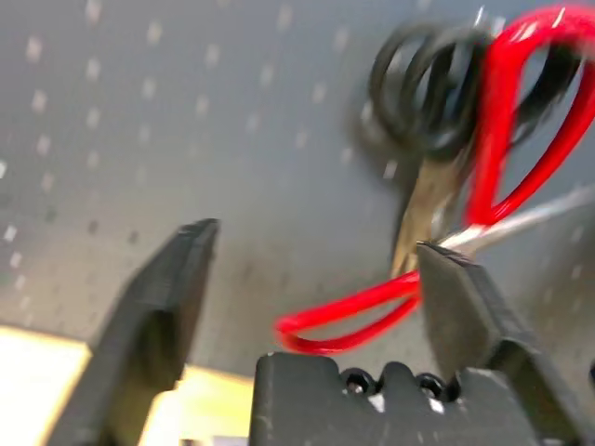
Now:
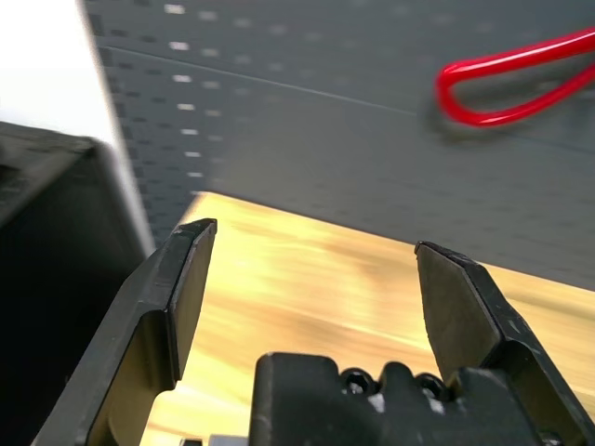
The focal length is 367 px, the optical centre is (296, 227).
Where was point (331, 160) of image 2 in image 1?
hidden
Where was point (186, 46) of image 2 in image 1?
out of view
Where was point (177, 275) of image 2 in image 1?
on the gripper
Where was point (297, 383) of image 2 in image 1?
on the gripper
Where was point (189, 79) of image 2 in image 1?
out of view
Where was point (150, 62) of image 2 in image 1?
out of view
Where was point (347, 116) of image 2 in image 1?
hidden
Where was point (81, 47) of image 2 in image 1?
out of view
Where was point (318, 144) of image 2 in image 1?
hidden
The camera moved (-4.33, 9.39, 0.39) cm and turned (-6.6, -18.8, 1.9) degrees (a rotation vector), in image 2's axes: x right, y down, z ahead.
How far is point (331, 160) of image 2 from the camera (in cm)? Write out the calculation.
Same point in image 1: hidden, so can't triangulate
Depth ~ 29.0 cm
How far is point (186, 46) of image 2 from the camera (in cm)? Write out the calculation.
Same point in image 1: out of view, so can't triangulate
Depth ~ 25.2 cm
